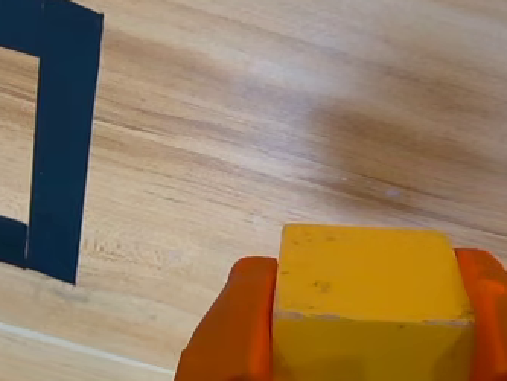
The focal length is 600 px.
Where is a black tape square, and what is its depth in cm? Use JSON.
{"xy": [46, 28], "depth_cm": 19.1}
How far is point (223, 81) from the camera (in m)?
0.193
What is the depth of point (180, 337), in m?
0.235
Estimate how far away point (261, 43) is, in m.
0.187
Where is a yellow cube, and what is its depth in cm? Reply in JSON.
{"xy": [372, 314], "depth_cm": 11.9}
